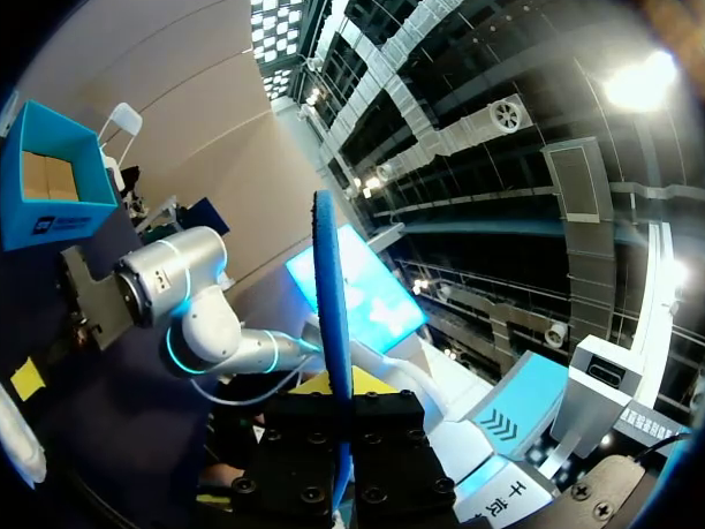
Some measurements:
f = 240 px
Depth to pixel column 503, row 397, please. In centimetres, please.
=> Looks like 152.8 cm.
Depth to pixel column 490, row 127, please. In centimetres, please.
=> Looks like 372.7 cm.
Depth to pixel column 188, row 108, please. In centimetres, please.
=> Looks like 154.9 cm.
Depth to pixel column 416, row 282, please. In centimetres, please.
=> Looks like 953.9 cm.
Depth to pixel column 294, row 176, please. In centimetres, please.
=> Looks like 217.7 cm.
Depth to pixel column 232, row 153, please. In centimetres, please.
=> Looks like 203.7 cm.
